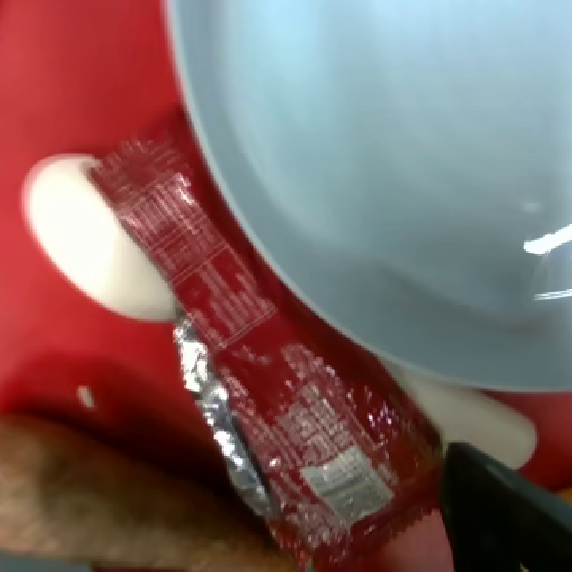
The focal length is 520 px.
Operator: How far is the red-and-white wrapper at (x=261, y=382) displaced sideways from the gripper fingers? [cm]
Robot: 1.2 centimeters to the right.
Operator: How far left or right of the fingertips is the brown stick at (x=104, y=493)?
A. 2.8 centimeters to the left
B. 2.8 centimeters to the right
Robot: A.
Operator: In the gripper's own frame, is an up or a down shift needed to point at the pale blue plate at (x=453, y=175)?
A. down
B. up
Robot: B.
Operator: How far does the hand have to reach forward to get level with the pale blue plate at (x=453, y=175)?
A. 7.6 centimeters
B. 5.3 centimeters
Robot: B.
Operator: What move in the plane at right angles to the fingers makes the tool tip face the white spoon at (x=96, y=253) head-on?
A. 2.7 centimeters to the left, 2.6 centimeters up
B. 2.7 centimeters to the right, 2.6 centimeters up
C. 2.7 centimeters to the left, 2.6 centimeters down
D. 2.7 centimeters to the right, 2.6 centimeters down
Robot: A.
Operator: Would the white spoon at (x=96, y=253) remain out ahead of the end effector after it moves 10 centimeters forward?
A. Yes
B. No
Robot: B.
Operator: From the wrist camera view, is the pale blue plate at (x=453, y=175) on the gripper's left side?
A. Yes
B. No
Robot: B.
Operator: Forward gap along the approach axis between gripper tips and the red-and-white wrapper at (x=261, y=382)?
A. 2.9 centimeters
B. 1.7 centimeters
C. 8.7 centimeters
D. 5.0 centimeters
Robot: A.
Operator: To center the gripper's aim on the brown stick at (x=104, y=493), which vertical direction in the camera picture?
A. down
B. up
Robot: A.
